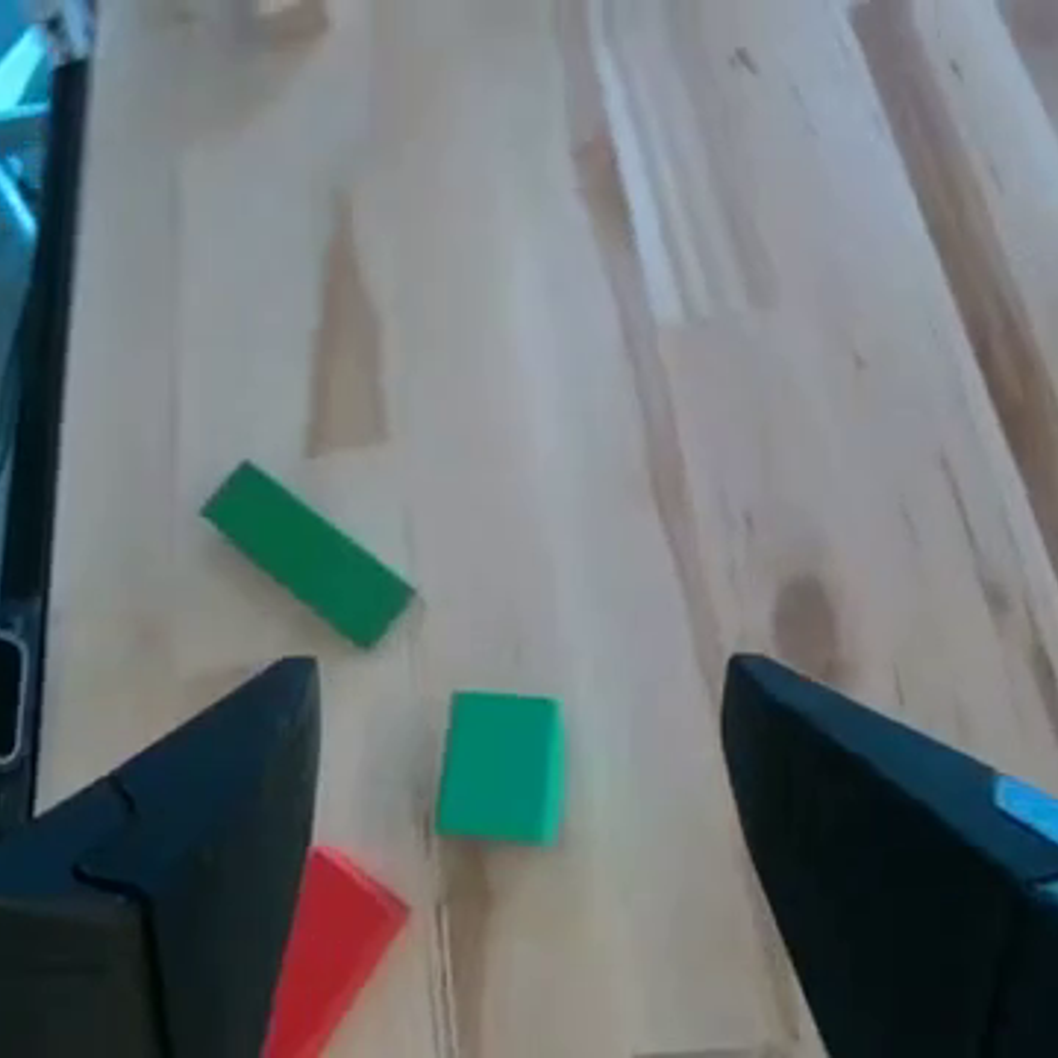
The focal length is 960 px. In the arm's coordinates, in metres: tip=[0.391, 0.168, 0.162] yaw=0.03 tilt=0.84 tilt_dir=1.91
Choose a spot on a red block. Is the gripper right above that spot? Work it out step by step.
Red block: pixel (348, 921)
Going straight down, the gripper lands at: (684, 850)
Offset right in the picture ≈ -0.089 m
Offset up in the picture ≈ -0.017 m
Picture right, in the arm's axes = (cos(yaw), sin(yaw)) = (cos(0.03), sin(0.03)) = (1.000, 0.030)
Picture up, in the arm's axes = (-sin(yaw), cos(yaw)) = (-0.030, 1.000)
Move = offset right × picture right + offset up × picture up = -0.089 × (1.000, 0.030) + (-0.017) × (-0.030, 1.000) = (-0.088, -0.020) m
Target = tip + move = (0.391, 0.168) + (-0.088, -0.020) = (0.303, 0.148) m
Distance to move = √((-0.088)² + (-0.020)²) = 0.090 m
Lined up (within 0.02 m)? 0.090 ≥ 0.02, so no
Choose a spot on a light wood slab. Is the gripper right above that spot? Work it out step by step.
Light wood slab: pixel (771, 321)
Going straight down, the gripper lands at: (684, 850)
Offset right in the picture ≈ 0.043 m
Offset up in the picture ≈ 0.159 m
Picture right, in the arm's axes = (cos(yaw), sin(yaw)) = (cos(0.03), sin(0.03)) = (1.000, 0.030)
Picture up, in the arm's axes = (-sin(yaw), cos(yaw)) = (-0.030, 1.000)
Move = offset right × picture right + offset up × picture up = 0.043 × (1.000, 0.030) + 0.159 × (-0.030, 1.000) = (0.038, 0.160) m
Target = tip + move = (0.391, 0.168) + (0.038, 0.160) = (0.429, 0.328) m
Distance to move = √(0.038² + 0.160²) = 0.164 m
Lined up (within 0.02 m)? 0.164 ≥ 0.02, so no
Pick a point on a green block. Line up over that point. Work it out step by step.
Green block: pixel (283, 533)
Going straight down, the gripper lands at: (684, 850)
Offset right in the picture ≈ -0.115 m
Offset up in the picture ≈ 0.098 m
Picture right, in the arm's axes = (cos(yaw), sin(yaw)) = (cos(0.03), sin(0.03)) = (1.000, 0.030)
Picture up, in the arm's axes = (-sin(yaw), cos(yaw)) = (-0.030, 1.000)
Move = offset right × picture right + offset up × picture up = -0.115 × (1.000, 0.030) + 0.098 × (-0.030, 1.000) = (-0.118, 0.095) m
Target = tip + move = (0.391, 0.168) + (-0.118, 0.095) = (0.273, 0.263) m
Distance to move = √((-0.118)² + 0.095²) = 0.151 m
Lined up before moving (within 0.02 m)? 0.151 ≥ 0.02, so no
